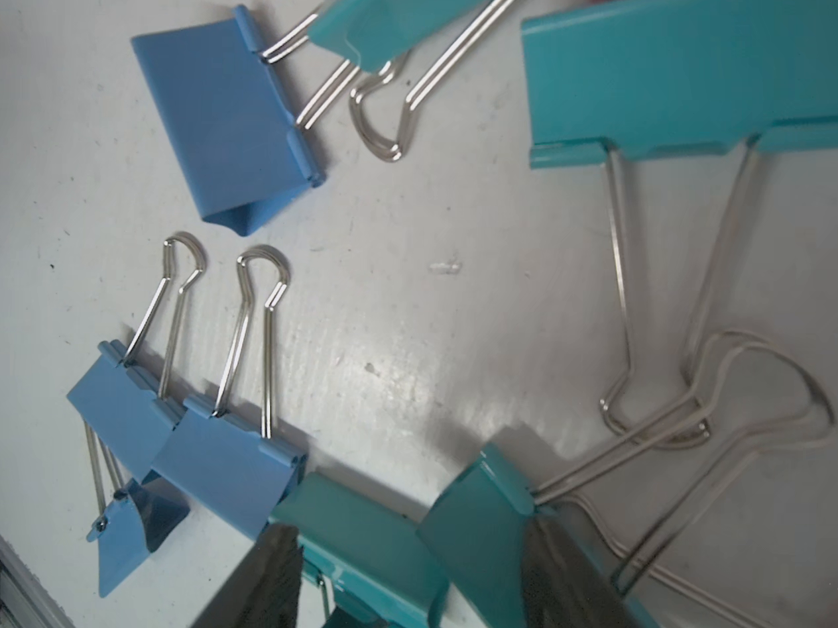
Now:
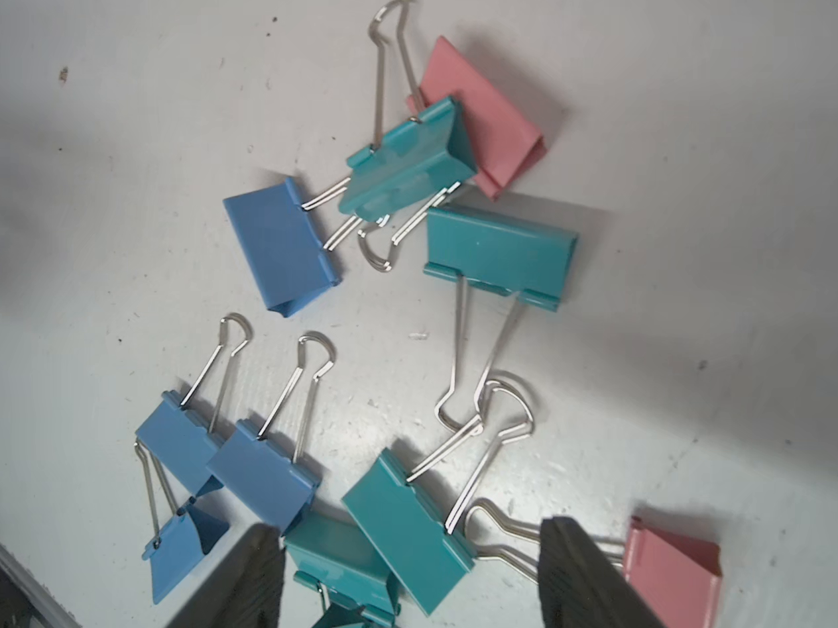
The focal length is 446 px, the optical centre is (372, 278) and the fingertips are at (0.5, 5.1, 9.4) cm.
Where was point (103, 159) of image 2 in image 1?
[10, 15]
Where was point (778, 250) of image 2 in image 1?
out of view
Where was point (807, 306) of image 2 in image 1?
out of view
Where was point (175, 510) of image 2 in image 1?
[117, 490]
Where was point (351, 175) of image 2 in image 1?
out of view
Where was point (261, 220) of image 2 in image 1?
[192, 76]
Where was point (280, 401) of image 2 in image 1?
[238, 356]
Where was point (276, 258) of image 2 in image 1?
[218, 140]
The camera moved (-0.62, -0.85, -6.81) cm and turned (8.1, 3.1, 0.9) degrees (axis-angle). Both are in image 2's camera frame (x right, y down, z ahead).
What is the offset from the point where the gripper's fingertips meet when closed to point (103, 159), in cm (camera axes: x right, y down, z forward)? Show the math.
In image 1: (10, 15)
Lens distortion: small
With the camera's turn undone = (10, 15) rotated by (-8.1, -3.1, -0.9) degrees = (-8, 90)
Parallax in x = -8 - 103 = -111 px
Pixels from centre = -8 - 372 = -380 px
Depth = (focal length × move right - pixels from centre × move ahead) / parallax = (446 × (-0.62) - (-380) × (-6.81)) / (-111) = (-276.52 - 2587.8) / (-111) = -2864.32 / (-111) = 25.8 cm
Right of the camera ≈ -15.7 cm
Down from the camera ≈ -6.5 cm
Offset = (right, down, depth) - fingertips = (-15.7, -6.5, 25.8) - (0.5, 5.1, 9.4) = (-16.2, -11.6, 16.4) cm
Between the fingers? no
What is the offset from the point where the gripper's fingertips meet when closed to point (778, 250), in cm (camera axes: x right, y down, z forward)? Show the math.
In image 1: out of view, so can't triangulate
Estimated depth ≈ 12.5 cm
Right of the camera = (x - centre x) × depth / focal length = (778 - 372) × 12.5 / 446 = 11.4 cm
Down from the camera = (y - centre y) × depth / focal length = (250 - 278) × 12.5 / 446 = -0.8 cm
Offset = (right, down, depth) - fingertips = (11.4, -0.8, 12.5) - (0.5, 5.1, 9.4) = (10.9, -5.9, 3.1) cm
Between the fingers? no
